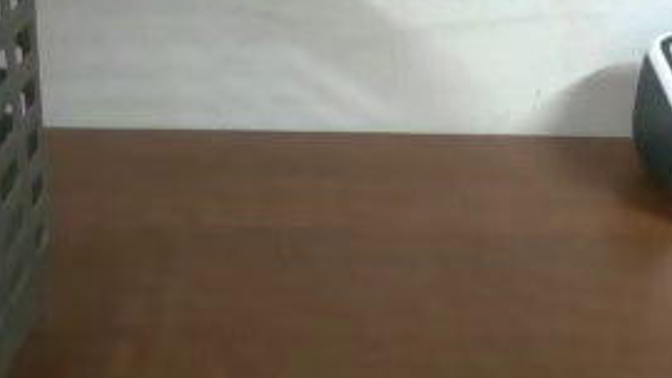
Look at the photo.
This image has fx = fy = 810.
The range offset of the spot at (630, 162) beyond the spot at (613, 247) is 10.8 centimeters.
The spot at (185, 324) sits 41.1 centimeters from the camera.
From where the picture was taken, the spot at (205, 18) is about 59.8 centimeters away.
The camera sees the spot at (384, 264) at a depth of 46.1 centimeters.
The distance between the lens and the spot at (247, 267) is 45.8 centimeters.
Straight-line distance, the spot at (561, 264) to the spot at (384, 264): 10.2 centimeters.
Seen from the camera, the spot at (561, 264) lies at a depth of 46.2 centimeters.
